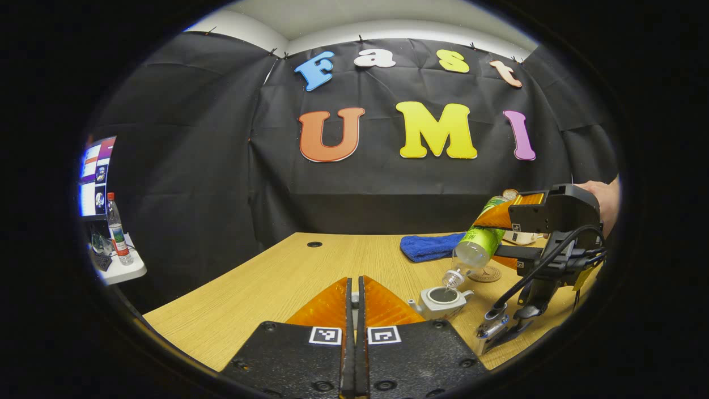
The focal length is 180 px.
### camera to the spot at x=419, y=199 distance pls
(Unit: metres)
0.677 metres.

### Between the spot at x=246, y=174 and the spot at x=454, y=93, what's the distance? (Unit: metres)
1.105 metres.

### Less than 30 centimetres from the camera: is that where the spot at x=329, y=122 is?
No.

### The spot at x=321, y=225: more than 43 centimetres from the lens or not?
Yes.

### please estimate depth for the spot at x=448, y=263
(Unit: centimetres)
40.0 centimetres.

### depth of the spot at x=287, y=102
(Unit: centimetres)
78.4 centimetres.

